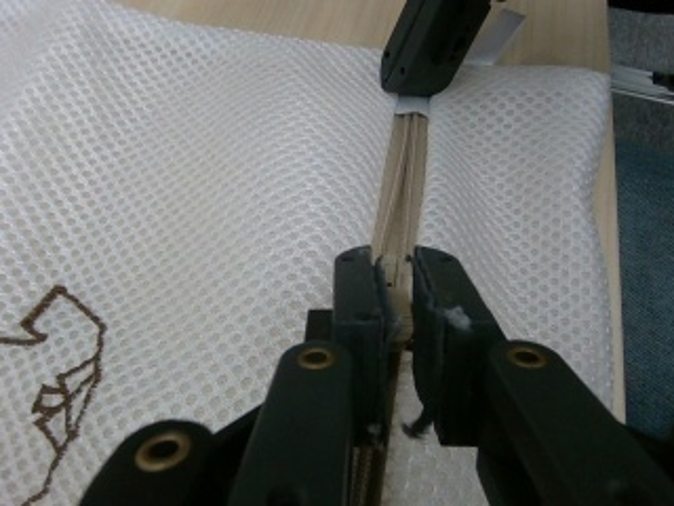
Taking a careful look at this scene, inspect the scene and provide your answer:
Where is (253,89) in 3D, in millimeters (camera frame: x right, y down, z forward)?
(-32, -64, 179)

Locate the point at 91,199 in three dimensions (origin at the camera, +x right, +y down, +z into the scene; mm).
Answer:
(-81, -18, 154)

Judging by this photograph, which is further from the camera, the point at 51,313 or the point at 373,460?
the point at 51,313

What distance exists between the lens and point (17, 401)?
12.3cm

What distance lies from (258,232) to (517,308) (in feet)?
0.274

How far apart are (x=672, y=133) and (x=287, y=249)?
3.863 ft

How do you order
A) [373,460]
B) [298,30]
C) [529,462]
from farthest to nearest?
[298,30]
[373,460]
[529,462]

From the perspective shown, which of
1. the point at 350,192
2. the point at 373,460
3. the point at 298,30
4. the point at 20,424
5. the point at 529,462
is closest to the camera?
the point at 529,462

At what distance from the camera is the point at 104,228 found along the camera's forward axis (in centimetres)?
14.9

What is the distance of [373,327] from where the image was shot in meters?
0.075

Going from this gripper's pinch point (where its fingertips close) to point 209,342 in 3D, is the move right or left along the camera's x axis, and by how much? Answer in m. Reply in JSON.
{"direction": "left", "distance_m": 0.051}

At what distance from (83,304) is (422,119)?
130 millimetres

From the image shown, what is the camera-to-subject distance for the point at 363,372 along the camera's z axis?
76mm

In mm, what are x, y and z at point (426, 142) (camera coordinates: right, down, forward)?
(33, -40, 165)

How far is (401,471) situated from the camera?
0.305ft

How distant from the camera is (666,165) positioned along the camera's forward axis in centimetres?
23.5

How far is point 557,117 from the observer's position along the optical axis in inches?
6.22

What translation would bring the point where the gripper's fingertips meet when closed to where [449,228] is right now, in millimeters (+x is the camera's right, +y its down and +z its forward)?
(21, -14, 33)

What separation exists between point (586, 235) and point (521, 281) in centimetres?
2.7

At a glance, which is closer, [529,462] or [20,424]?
[529,462]

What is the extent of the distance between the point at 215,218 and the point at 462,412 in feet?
0.346

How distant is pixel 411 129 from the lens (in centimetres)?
16.8

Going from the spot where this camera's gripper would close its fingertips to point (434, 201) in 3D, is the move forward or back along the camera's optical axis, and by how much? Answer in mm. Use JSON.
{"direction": "forward", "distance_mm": 39}

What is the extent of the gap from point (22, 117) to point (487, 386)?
178 mm

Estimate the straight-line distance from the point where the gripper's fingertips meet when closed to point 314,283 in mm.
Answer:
36

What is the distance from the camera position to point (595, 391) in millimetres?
113

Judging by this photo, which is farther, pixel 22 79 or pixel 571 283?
pixel 22 79
